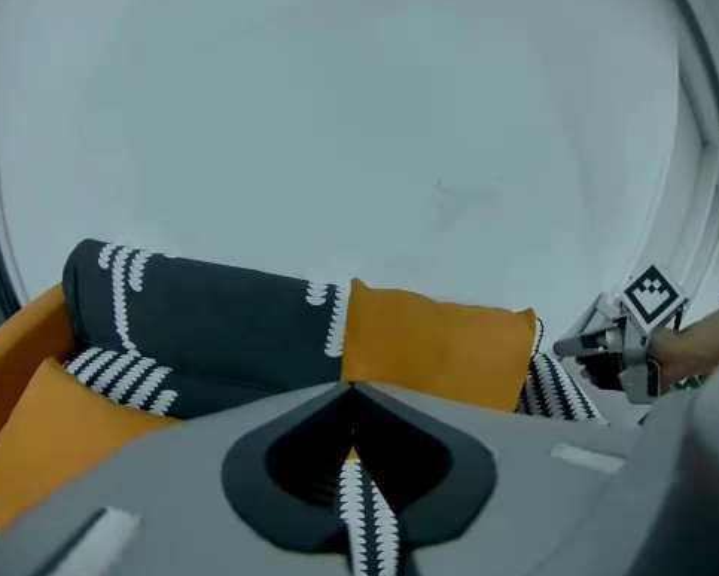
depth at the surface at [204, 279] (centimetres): 48.7
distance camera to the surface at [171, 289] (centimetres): 46.8
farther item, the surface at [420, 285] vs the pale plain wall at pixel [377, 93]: surface at [420, 285]
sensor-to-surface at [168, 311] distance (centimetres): 47.6
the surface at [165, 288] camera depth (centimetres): 46.3
